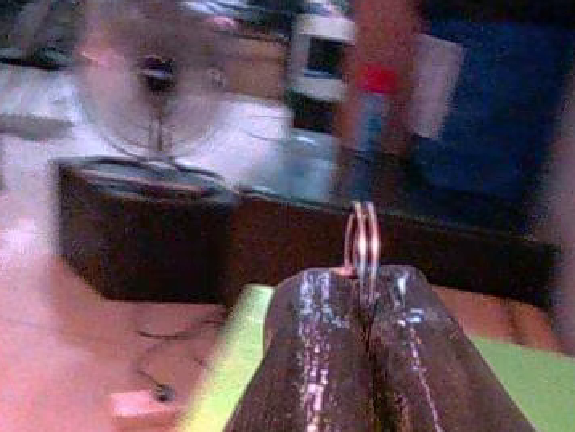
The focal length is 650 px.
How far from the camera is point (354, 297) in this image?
0.267ft

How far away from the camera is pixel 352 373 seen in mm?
69

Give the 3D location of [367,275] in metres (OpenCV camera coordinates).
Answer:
(0.011, 0.008, 0.089)

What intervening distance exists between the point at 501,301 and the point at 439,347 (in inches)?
37.19

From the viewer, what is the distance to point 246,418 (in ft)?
0.217

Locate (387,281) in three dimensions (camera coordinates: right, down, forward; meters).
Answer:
(0.014, 0.009, 0.091)

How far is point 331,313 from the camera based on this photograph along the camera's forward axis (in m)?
0.077

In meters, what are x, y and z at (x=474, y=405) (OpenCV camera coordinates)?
(0.019, 0.019, 0.065)

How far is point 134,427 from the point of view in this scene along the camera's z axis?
3.923 feet

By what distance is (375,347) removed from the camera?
0.244ft

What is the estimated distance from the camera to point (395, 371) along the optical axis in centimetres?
6.9

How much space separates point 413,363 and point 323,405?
0.48 inches

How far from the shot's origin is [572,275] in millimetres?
898

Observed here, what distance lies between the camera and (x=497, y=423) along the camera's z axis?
6.4 centimetres
